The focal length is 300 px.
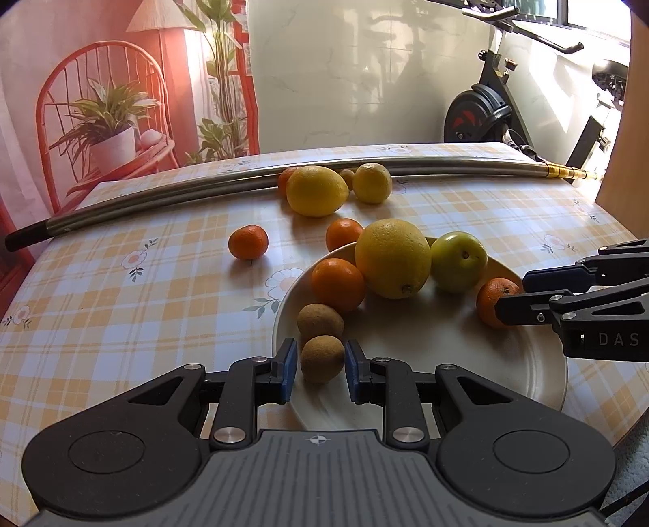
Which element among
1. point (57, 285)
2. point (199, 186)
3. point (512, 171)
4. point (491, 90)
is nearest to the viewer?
point (57, 285)

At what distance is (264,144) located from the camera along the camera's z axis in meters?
1.32

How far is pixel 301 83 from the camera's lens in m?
1.19

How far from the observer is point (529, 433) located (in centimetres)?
5.1

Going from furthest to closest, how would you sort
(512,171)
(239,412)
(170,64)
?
(170,64)
(512,171)
(239,412)

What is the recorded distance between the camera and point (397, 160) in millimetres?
378

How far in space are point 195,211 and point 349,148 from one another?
294 mm

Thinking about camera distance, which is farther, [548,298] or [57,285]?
[57,285]

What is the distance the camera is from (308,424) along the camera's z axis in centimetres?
14.1

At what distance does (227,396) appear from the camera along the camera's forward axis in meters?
0.08

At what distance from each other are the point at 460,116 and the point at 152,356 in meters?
1.49

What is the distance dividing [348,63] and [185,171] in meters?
1.14

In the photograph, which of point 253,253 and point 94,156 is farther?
point 94,156

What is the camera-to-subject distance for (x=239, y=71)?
92.7cm

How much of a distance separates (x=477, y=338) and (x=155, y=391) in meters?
0.20

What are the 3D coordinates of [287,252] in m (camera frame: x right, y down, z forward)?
(-0.029, -0.020, 0.279)

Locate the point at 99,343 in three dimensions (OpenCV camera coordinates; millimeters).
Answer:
(-181, 57, 199)

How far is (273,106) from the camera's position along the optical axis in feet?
4.01

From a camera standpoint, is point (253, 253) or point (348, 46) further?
point (348, 46)

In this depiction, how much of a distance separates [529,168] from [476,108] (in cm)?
90.0

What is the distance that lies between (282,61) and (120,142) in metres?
0.88

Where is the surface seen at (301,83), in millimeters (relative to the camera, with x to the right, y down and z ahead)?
(-79, -870, 1185)

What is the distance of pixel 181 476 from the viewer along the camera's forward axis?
0.04 m
